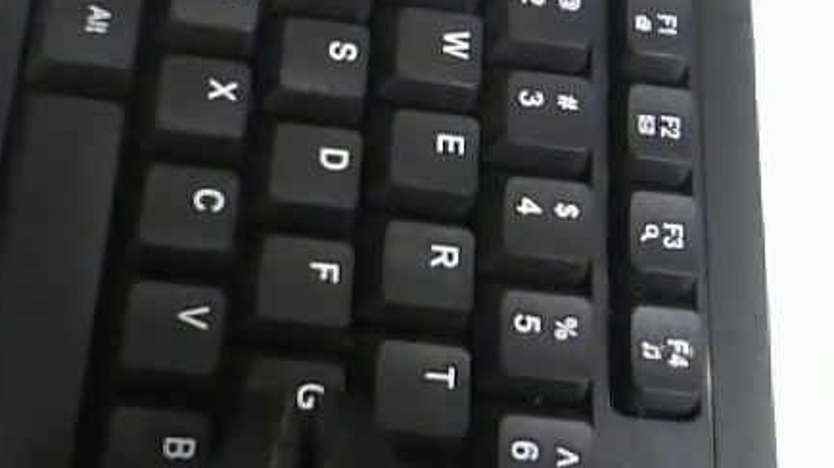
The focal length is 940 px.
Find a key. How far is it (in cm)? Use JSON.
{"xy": [87, 39], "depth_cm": 15.2}
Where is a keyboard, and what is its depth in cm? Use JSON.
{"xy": [296, 110], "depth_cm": 15.3}
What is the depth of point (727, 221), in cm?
15.6
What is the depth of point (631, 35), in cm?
16.1
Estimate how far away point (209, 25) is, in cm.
15.4
